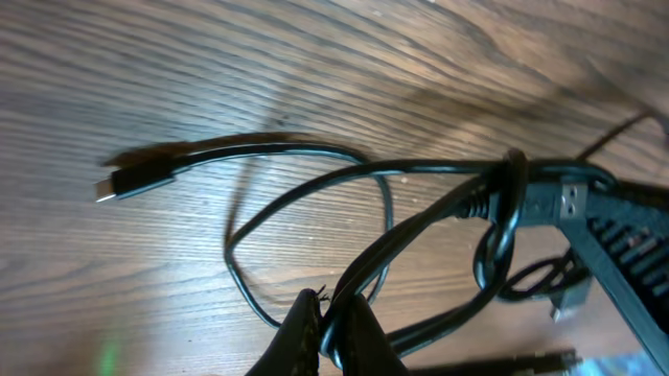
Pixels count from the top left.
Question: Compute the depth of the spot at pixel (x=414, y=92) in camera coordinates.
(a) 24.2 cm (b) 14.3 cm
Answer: b

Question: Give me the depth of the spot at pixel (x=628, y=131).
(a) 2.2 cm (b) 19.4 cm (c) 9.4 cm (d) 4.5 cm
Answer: b

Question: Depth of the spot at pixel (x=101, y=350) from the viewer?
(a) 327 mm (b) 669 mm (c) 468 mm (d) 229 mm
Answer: d

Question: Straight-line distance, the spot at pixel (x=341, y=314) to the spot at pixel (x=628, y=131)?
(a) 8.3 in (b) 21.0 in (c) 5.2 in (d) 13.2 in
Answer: a

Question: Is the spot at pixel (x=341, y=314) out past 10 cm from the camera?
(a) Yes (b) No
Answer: b

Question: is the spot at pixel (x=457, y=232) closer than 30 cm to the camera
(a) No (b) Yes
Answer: b

